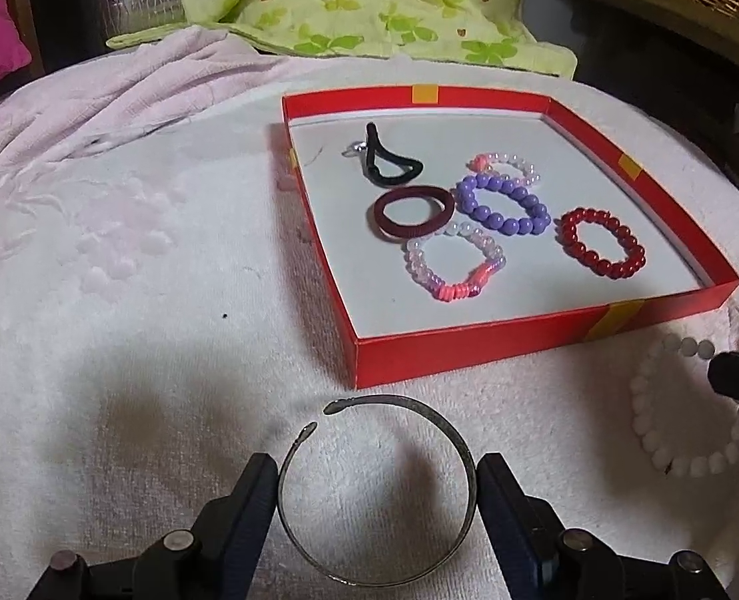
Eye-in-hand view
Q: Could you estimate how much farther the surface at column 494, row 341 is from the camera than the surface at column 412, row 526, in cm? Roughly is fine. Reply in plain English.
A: The surface at column 494, row 341 is farther by 3cm.
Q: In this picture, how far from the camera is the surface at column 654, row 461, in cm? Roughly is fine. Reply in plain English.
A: The surface at column 654, row 461 sits about 14cm away.
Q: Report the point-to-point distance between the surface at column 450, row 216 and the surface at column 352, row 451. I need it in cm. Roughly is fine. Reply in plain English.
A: roughly 13cm
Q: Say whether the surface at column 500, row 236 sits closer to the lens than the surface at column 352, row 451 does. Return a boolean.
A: false
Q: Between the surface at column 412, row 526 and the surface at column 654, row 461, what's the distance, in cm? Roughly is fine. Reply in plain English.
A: Close to 11cm.
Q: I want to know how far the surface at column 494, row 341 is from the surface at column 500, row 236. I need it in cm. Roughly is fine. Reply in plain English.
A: Just about 9cm.
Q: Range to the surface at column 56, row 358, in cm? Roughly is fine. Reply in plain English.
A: About 17cm from the camera.
